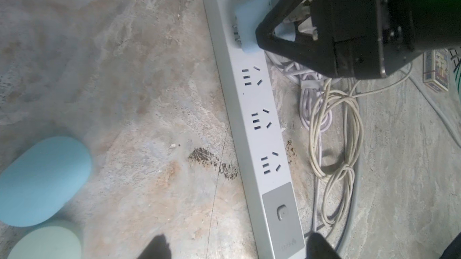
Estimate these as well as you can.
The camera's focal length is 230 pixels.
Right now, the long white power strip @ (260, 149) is 5.3 inches from the gripper tips.
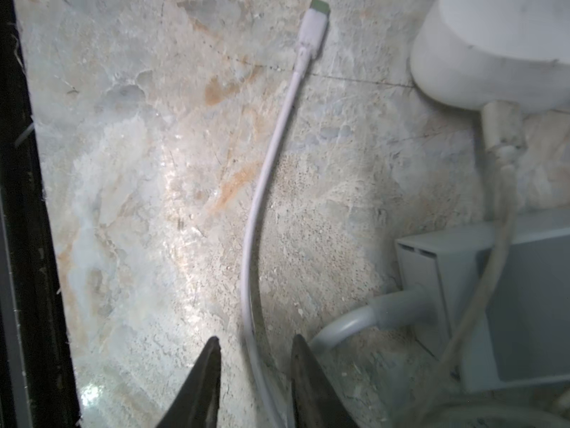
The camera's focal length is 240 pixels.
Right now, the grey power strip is 3.5 inches from the gripper tips.
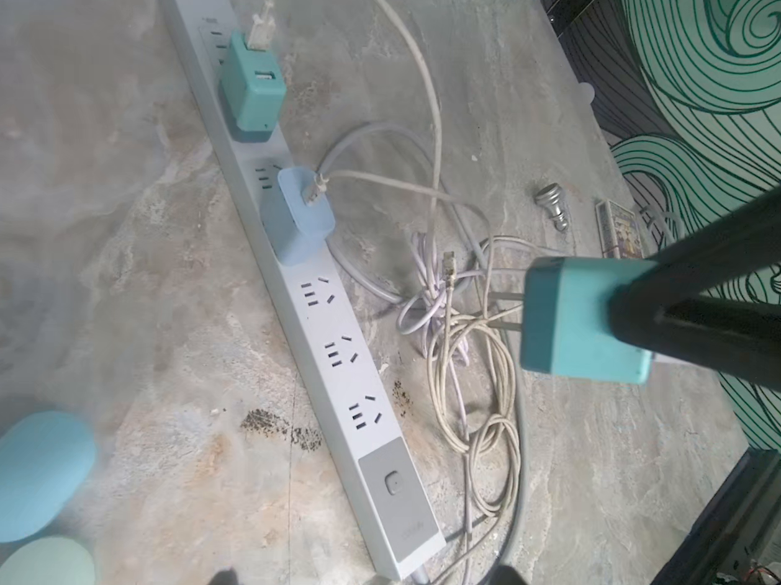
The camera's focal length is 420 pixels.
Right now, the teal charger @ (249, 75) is 10.5 inches from the gripper tips.
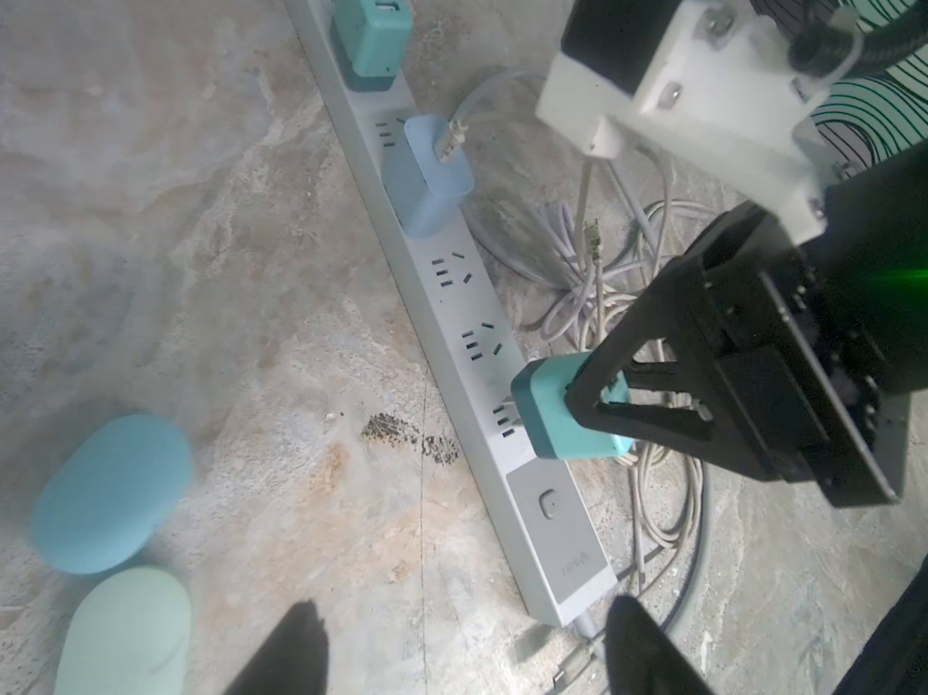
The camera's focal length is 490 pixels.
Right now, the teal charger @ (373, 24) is 9.8 inches from the gripper tips.
